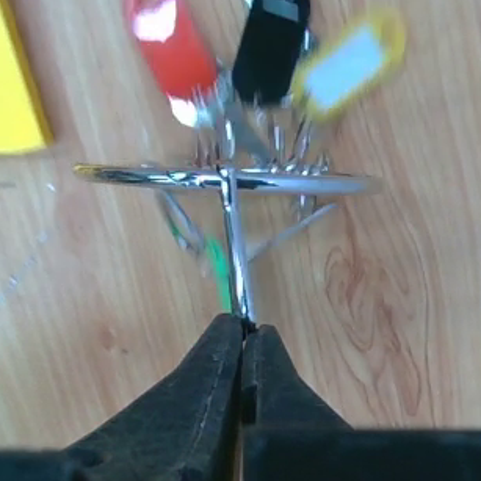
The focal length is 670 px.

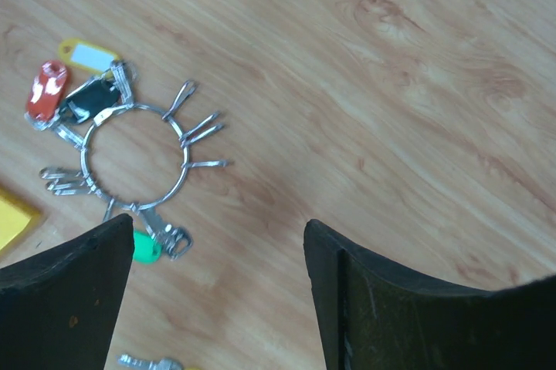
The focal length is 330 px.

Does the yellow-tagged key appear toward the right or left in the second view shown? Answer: left
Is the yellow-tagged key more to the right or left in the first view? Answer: right
